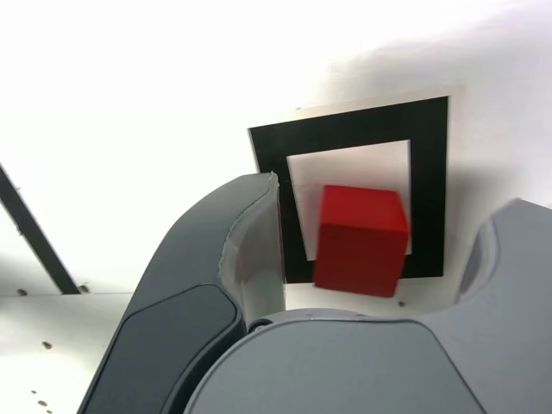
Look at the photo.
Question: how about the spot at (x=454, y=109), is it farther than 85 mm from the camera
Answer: Yep.

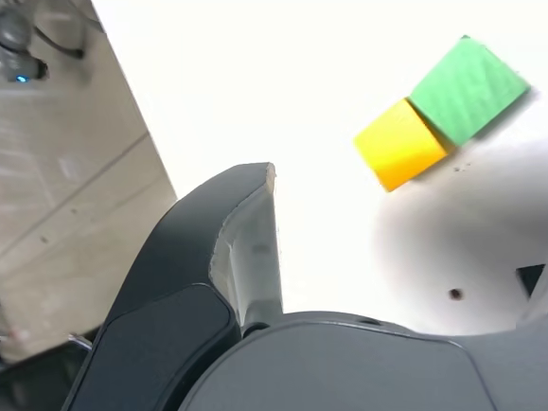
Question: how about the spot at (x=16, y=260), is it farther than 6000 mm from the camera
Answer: Nope.

